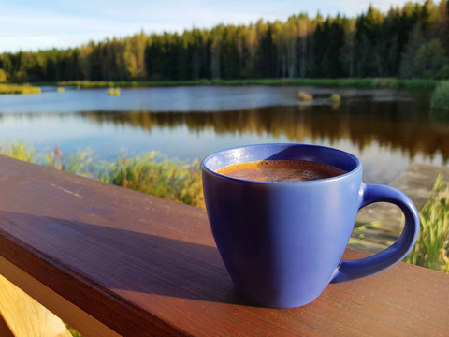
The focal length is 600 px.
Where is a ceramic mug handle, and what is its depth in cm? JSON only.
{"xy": [392, 250], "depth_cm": 34.7}
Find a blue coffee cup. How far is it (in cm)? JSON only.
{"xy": [295, 225], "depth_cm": 31.9}
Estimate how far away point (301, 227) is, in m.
0.320
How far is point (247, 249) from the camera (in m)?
0.331
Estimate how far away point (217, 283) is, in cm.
37.5
